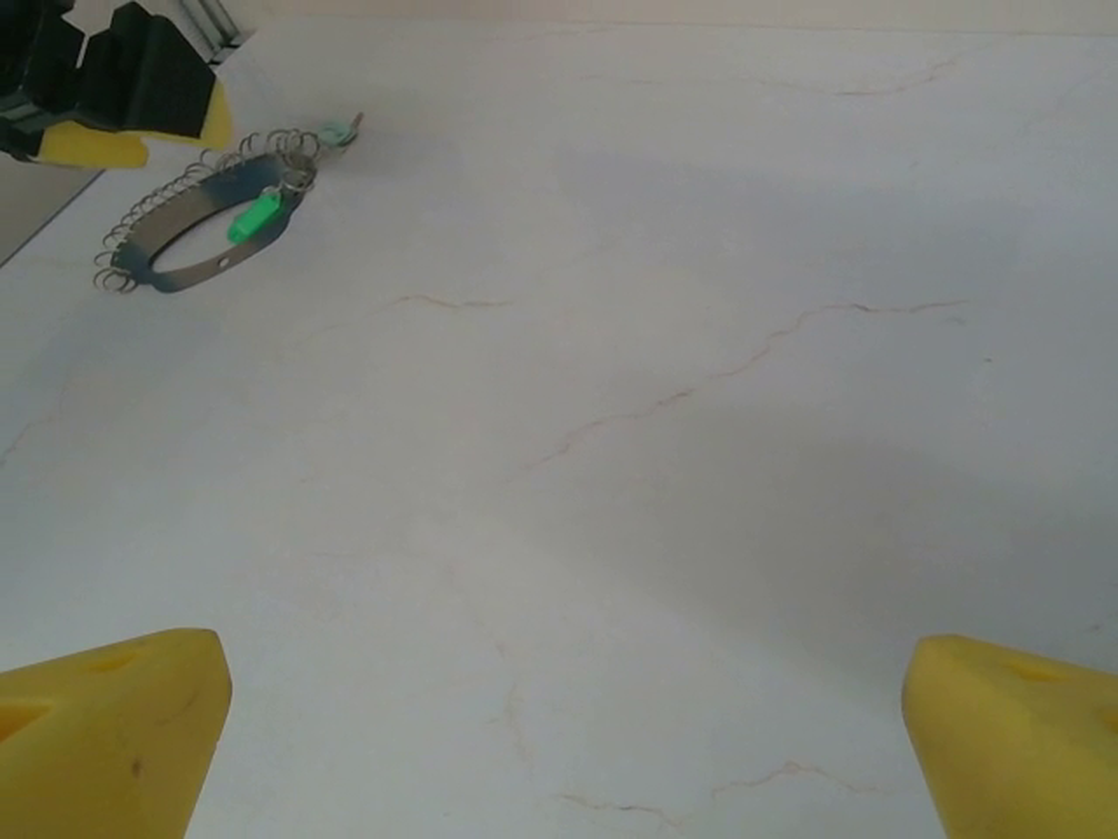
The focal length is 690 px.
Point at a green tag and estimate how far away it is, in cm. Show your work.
Location: (266, 208)
Edges: (230, 240), (280, 195)
Size in pixels = √((280 - 230)² + (240 - 195)²) = 67 px
Physical size ≈ 5.0 cm
Distance = focal length · physical size / size in pixels = 690 · 5.0 / 67 = 51.5 cm
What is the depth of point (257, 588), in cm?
33.7
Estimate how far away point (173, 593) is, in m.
0.348
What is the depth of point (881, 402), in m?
0.305
